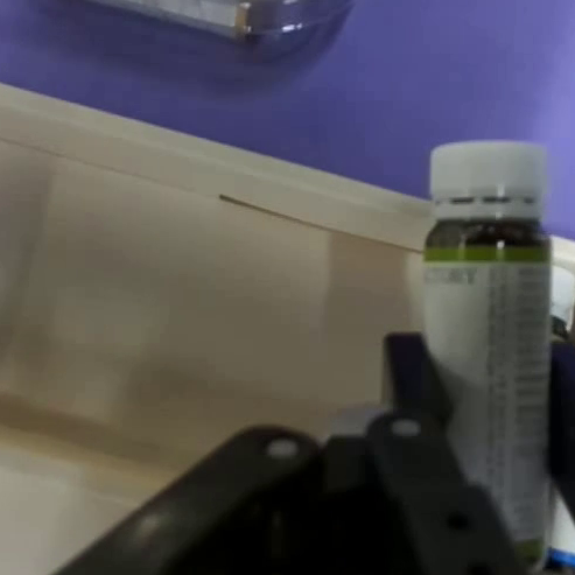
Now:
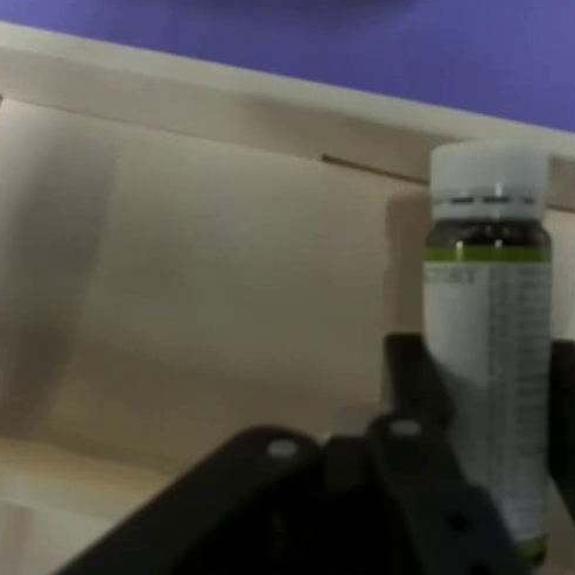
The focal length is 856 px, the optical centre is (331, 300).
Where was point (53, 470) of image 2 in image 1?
out of view
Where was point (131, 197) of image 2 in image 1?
[61, 219]
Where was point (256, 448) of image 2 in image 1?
on the gripper
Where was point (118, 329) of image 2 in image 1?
[45, 327]
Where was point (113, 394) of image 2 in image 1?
[39, 379]
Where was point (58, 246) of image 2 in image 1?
out of view
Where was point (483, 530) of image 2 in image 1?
on the gripper
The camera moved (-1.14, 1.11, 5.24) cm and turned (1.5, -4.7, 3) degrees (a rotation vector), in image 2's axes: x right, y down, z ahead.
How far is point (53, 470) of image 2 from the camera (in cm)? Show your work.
Same point in image 1: out of view, so can't triangulate
Depth ≈ 17.8 cm
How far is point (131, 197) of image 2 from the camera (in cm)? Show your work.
Same point in image 1: (61, 219)
Lens distortion: small
Corrected for the turn = (61, 219) rotated by (-1.5, 4.7, -3) degrees = (134, 255)
Shift in y = 255 - 197 = 58 px
Pixels from centre = 255 - 300 = -45 px
Depth = (focal length × move down - pixels from centre × move ahead) / shift = (856 × 1.11 - (-45) × 5.24) / 58 = (950.16 - (-235.8)) / 58 = 1185.96 / 58 = 20.4 cm
